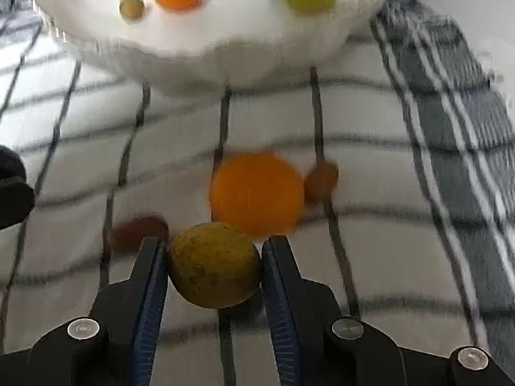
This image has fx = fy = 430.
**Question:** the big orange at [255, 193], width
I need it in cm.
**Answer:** 4.6 centimeters

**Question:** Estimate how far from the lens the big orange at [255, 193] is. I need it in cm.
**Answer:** 19.6 centimeters

